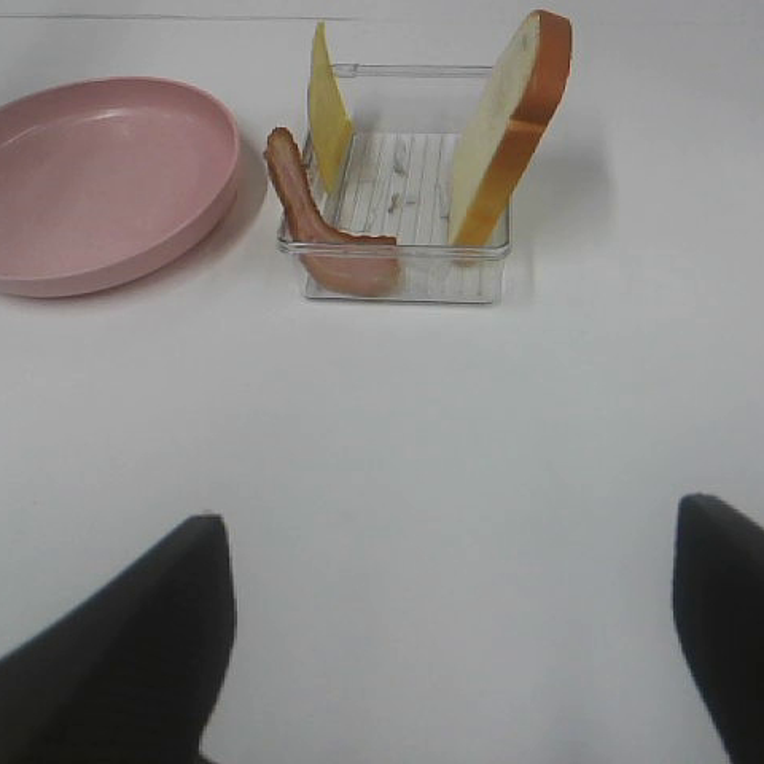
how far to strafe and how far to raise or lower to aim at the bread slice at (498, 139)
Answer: Just 1.5 inches right and 1.0 inches up.
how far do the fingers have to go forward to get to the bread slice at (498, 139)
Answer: It's 13.5 inches.
